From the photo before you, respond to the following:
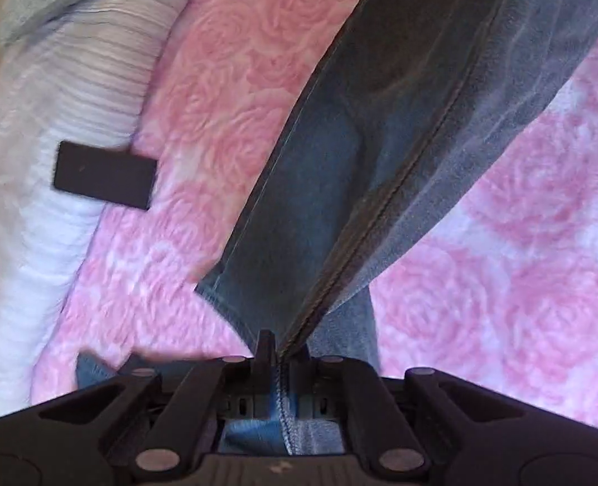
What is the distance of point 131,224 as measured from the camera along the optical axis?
0.58m

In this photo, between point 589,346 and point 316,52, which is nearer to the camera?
point 589,346

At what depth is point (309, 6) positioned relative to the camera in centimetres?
42.9

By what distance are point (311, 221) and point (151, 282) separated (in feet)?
0.88

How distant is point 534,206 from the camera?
0.33 m

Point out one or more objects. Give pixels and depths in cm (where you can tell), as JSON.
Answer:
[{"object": "striped pale quilt", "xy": [65, 119]}, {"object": "pink rose blanket", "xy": [567, 231], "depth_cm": 31.4}]

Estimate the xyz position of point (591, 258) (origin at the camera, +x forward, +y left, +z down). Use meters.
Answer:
(0.297, -0.256, 0.012)

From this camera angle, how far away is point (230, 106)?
494 mm

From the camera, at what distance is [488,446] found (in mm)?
62

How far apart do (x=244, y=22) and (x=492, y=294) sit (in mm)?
438

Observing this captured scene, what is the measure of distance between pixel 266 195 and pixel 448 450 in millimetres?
391

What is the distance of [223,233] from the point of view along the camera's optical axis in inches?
19.25

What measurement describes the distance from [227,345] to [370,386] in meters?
0.41

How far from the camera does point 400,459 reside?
62mm

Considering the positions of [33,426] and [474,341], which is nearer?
[33,426]

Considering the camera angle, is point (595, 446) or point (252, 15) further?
point (252, 15)

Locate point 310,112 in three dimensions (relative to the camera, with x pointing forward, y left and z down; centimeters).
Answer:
(41.3, -1.2, -13.4)

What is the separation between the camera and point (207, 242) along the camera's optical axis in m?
0.50
